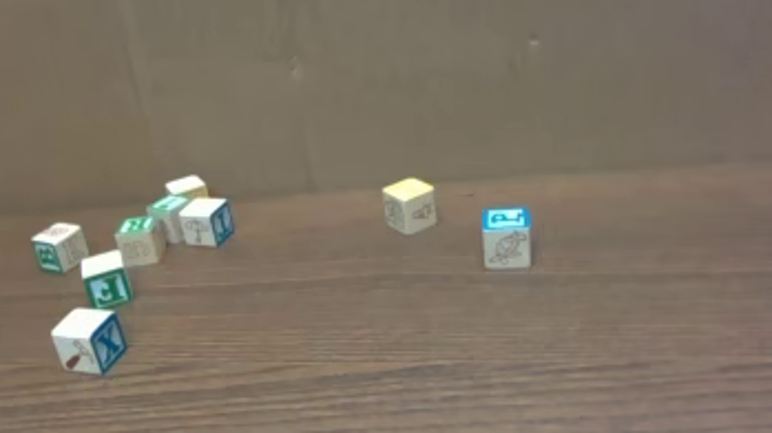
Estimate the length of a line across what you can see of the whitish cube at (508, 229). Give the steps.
Actual span ≈ 4.1 cm
Edges: (508, 206), (508, 268)
Span in pixels = 268 - 206 = 62 px
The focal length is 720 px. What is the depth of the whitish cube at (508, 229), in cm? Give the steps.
Depth = focal length × actual span / span in pixels = 720 × 4.1 / 62 = 47.6 cm
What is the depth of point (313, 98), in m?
0.625
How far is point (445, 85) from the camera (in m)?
0.594
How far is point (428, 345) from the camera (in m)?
0.422
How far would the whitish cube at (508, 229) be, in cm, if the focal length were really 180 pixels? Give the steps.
Depth = focal length × actual span / span in pixels = 180 × 4.1 / 62 = 11.9 cm
